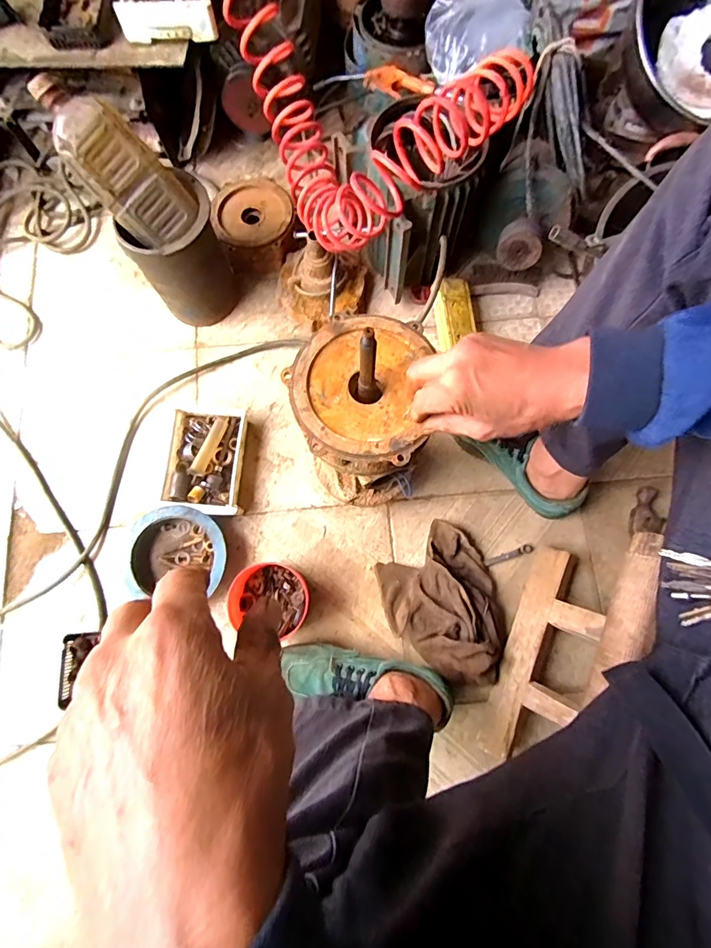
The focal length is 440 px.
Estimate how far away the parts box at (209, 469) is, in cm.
69.1
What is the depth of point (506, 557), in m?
0.65
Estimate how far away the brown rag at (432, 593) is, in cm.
62.0
